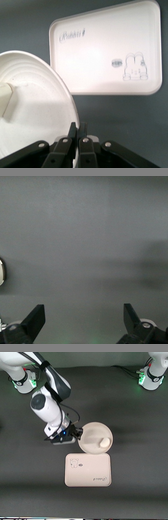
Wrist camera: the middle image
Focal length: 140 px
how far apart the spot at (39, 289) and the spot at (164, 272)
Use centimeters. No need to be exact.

53 cm

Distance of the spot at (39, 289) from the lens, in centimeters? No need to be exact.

60 cm

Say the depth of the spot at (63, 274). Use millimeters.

570 mm

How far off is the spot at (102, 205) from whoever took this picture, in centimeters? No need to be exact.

50 cm

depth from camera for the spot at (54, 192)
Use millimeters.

497 mm

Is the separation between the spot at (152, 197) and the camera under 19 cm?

no

